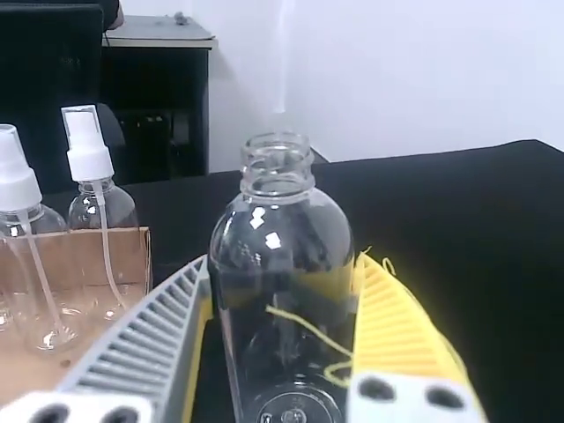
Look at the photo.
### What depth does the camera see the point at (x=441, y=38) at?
That's 0.822 m.

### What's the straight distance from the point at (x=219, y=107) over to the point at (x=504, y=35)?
Somewhere around 1.181 m.

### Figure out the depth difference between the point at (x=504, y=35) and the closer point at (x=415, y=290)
by 0.350 m

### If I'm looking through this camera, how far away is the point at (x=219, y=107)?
I'd say 1.700 m.

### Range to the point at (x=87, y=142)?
Somewhere near 0.221 m.

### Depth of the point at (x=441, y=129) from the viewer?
The depth is 0.871 m.

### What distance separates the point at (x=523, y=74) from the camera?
Its depth is about 0.694 m.

